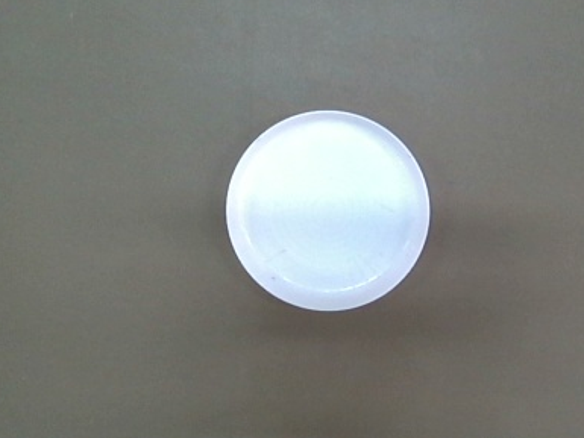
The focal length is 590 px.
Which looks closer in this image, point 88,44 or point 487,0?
point 487,0

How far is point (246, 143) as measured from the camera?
0.546m

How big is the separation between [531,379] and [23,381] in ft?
1.659

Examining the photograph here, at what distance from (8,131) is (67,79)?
7.3 cm

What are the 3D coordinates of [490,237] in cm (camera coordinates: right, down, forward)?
(18.9, 1.7, 54.0)

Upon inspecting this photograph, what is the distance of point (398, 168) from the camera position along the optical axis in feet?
1.724

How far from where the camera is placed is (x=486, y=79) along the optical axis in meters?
0.516

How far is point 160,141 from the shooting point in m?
0.552

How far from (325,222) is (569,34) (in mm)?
276

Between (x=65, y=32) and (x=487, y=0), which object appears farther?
(x=65, y=32)

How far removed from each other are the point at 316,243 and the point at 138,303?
182 mm

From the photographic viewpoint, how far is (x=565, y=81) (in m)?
0.510

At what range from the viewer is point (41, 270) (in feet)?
1.911

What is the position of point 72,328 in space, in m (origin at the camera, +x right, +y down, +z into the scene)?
(-0.211, 0.107, 0.590)

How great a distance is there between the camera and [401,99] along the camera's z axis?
526 mm

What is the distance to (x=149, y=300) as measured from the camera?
0.579 m

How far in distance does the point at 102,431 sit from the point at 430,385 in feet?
1.095

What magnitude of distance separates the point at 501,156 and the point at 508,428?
27.7 centimetres

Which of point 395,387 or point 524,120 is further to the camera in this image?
point 395,387

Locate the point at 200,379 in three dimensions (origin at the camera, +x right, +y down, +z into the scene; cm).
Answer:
(-8.9, 16.0, 58.9)

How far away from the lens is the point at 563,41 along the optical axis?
0.505 m
